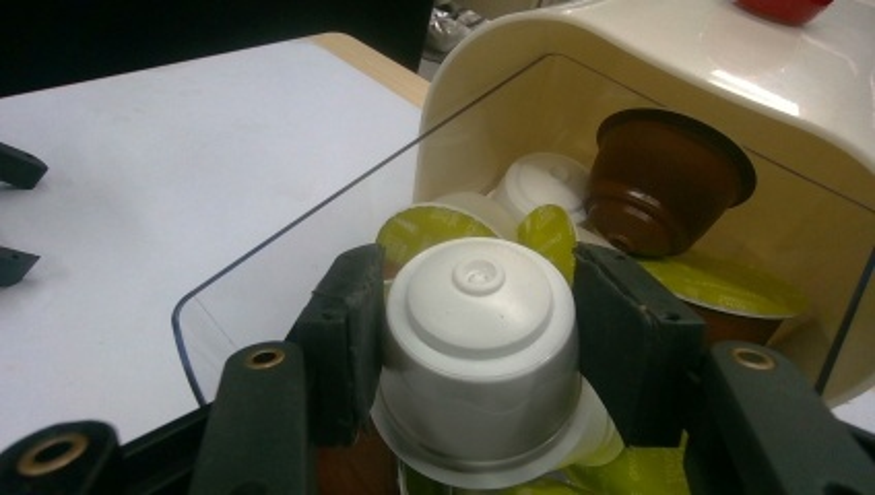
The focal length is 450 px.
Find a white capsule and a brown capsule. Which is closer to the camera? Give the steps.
White capsule: at (477, 331), depth ≈ 8.2 cm
Brown capsule: at (661, 180), depth ≈ 13.5 cm
Comparison: 8.2 < 13.5
Answer: white capsule
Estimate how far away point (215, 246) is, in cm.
30.0
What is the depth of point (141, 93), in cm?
39.9
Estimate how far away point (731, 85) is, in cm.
8.8
